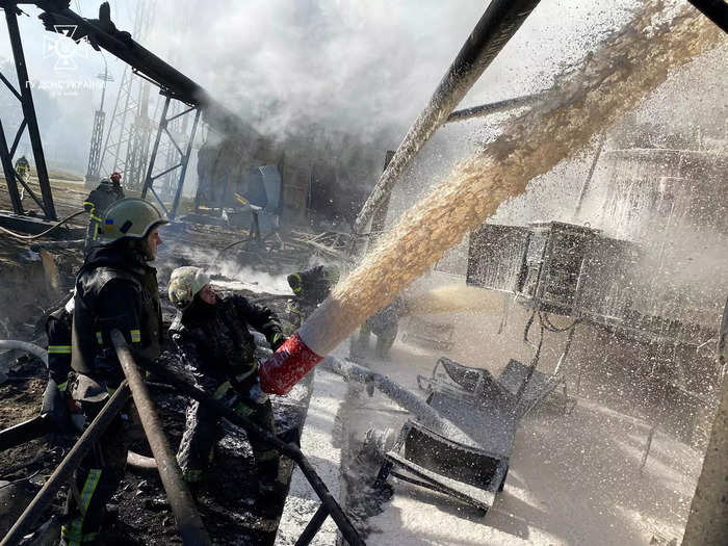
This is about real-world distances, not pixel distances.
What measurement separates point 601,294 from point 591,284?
19 cm

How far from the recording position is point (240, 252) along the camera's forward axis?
43.9 feet

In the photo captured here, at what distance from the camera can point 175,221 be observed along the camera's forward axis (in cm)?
1680

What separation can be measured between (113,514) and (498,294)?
764 centimetres

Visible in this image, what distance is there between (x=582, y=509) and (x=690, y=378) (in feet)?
9.74

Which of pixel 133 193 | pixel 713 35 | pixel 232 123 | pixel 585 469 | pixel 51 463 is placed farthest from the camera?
pixel 133 193

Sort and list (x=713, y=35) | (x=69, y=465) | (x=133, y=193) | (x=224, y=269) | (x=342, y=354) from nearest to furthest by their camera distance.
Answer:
(x=69, y=465) → (x=713, y=35) → (x=342, y=354) → (x=224, y=269) → (x=133, y=193)

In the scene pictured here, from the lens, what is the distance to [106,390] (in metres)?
2.78

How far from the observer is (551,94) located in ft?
9.98

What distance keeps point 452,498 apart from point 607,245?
134 inches

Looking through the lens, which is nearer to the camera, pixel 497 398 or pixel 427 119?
pixel 427 119

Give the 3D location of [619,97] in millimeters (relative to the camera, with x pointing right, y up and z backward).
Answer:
(1769, 1218, -2939)

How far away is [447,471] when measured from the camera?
4066 millimetres

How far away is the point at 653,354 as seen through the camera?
20.9 feet

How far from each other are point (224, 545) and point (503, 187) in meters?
3.29

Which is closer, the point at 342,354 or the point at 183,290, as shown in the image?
the point at 183,290

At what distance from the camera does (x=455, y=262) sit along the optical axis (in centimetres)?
1062

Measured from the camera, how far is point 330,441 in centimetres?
392

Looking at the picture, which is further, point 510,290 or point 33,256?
point 33,256

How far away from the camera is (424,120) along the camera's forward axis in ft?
10.3

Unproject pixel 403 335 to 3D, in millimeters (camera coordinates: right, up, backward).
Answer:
(811, -1298, -8828)

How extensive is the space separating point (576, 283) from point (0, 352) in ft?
22.5

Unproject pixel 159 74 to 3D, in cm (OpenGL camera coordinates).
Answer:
(-590, 574, -1226)
